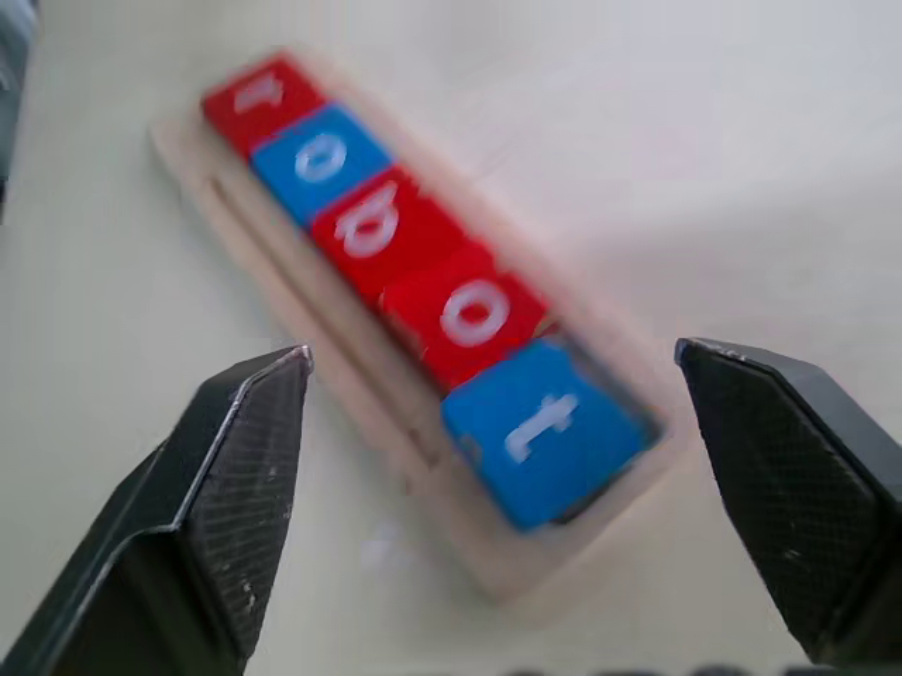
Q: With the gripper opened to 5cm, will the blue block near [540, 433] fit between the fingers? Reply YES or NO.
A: YES
